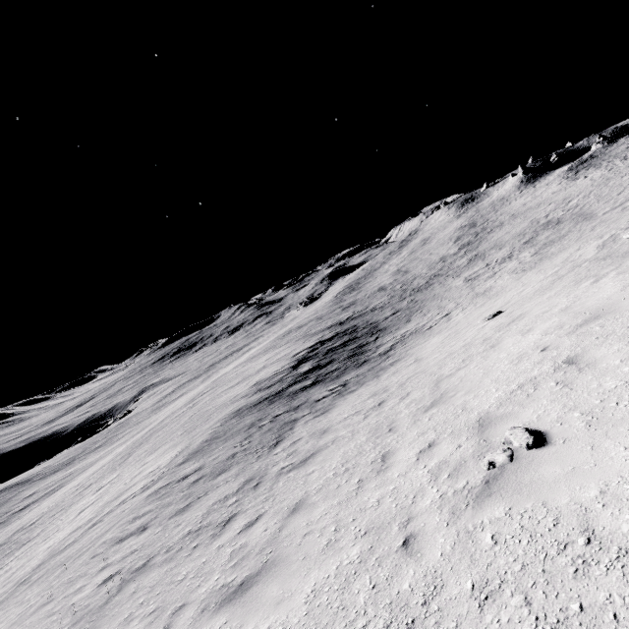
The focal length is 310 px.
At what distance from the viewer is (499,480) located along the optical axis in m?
4.21

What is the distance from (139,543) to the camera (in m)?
8.81

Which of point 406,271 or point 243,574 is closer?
point 243,574

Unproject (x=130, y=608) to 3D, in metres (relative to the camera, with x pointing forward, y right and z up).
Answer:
(5.93, -3.47, -5.55)

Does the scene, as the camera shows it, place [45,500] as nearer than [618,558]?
No

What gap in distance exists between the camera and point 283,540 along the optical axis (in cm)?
568

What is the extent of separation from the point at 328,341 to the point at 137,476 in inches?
742

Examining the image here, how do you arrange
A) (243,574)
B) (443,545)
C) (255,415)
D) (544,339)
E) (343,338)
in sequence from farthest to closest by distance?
1. (343,338)
2. (255,415)
3. (544,339)
4. (243,574)
5. (443,545)

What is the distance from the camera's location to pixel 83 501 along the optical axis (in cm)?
2083

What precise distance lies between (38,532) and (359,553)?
27.8 meters

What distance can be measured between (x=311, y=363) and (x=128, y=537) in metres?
16.3

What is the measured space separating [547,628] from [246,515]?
256 inches

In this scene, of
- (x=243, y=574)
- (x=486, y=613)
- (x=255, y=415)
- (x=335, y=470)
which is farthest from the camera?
(x=255, y=415)

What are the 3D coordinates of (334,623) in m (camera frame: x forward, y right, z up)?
(3.52, 0.23, -3.46)

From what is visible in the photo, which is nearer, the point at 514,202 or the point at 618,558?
the point at 618,558

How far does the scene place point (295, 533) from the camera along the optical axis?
571 cm

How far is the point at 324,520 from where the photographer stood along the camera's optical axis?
5.65 m

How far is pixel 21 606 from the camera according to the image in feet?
30.5

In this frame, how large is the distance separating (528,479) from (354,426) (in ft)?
21.2

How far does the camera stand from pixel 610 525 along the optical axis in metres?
2.84

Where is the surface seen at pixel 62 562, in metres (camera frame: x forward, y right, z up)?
(11.27, -9.03, -8.89)

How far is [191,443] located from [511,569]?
1734 centimetres

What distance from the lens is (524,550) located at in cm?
309
